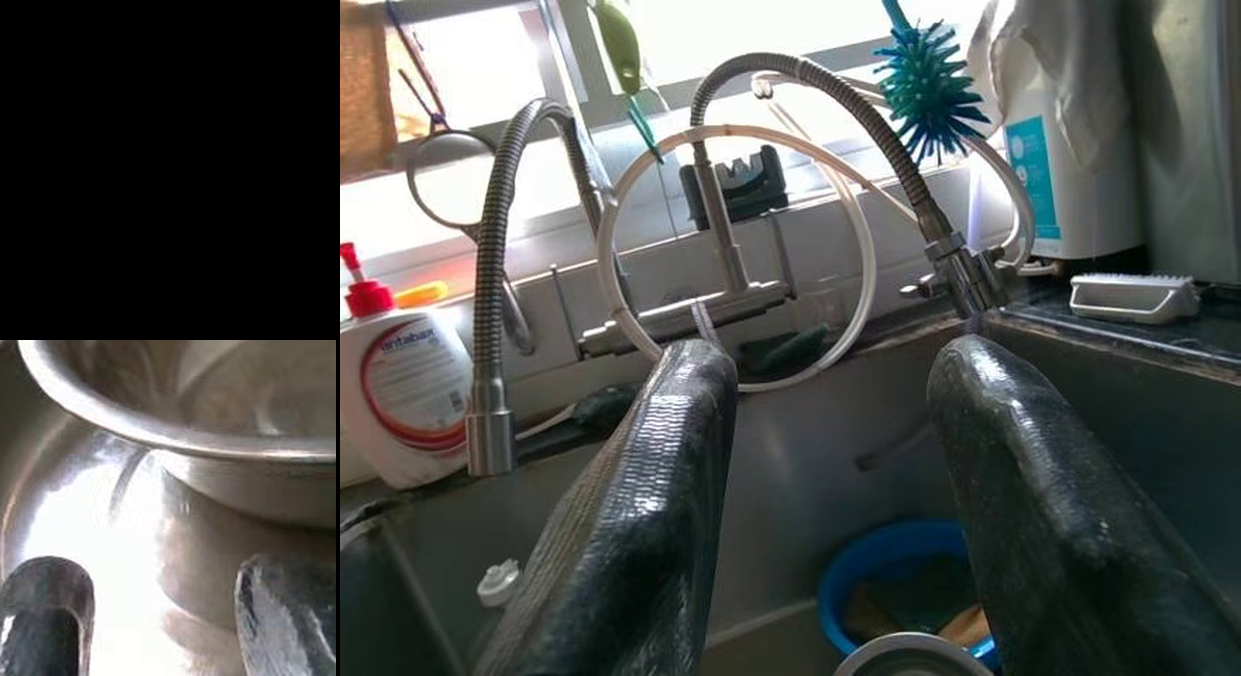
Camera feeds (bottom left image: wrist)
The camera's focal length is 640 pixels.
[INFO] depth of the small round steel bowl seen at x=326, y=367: 18.3 centimetres
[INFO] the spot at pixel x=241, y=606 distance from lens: 10.3 centimetres
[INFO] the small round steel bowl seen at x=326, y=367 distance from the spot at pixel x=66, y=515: 8.3 centimetres
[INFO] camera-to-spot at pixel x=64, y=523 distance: 17.0 centimetres
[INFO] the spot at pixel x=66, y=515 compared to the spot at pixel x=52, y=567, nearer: the spot at pixel x=52, y=567
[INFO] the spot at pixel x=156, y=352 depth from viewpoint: 17.0 centimetres
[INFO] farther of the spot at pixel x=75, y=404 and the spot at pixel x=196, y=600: the spot at pixel x=196, y=600
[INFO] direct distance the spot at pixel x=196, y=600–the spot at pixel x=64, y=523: 4.5 centimetres
